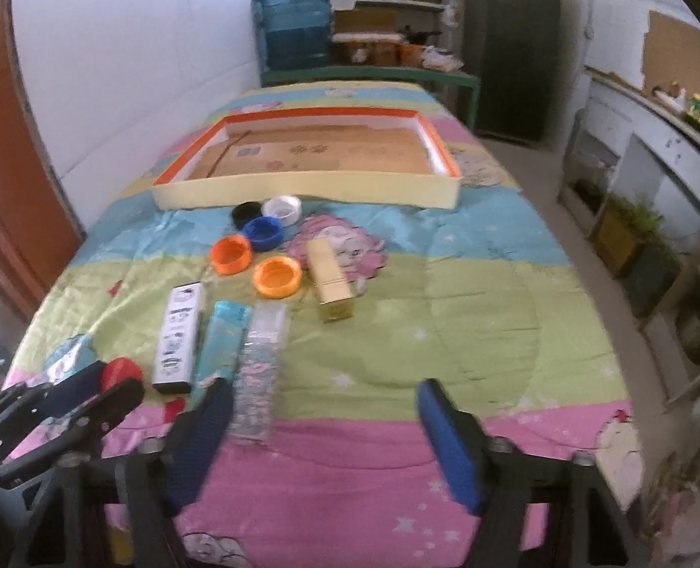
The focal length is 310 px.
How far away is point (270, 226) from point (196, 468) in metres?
0.198

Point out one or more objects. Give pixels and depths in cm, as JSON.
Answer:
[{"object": "gold box", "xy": [331, 278], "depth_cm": 18.7}]

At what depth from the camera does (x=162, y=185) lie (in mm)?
251

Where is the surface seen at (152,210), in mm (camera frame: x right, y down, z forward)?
(-212, -83, 279)

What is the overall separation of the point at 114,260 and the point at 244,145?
0.223 meters

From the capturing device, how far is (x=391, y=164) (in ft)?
1.065

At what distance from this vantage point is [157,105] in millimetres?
378

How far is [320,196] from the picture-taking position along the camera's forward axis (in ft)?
0.876

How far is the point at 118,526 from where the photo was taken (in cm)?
8.8

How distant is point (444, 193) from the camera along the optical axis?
0.848ft

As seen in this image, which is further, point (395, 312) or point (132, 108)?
point (132, 108)

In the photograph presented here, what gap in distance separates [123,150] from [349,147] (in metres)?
0.317

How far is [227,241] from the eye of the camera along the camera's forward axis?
222 mm

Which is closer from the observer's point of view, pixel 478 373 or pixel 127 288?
pixel 478 373

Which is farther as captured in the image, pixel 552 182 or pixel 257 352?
pixel 552 182

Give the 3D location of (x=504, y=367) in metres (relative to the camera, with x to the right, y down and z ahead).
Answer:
(0.093, 0.048, 0.163)

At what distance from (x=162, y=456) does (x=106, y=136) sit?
424 millimetres

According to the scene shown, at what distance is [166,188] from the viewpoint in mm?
253
